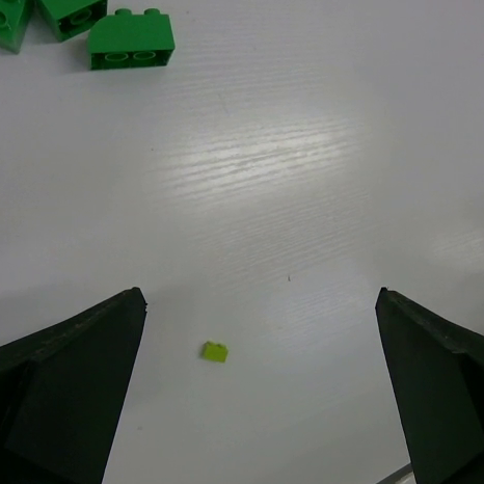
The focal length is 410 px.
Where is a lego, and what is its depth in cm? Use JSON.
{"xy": [124, 41], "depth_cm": 22.3}
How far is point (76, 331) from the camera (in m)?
0.10
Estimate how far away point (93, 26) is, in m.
0.22
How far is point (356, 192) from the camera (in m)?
0.33
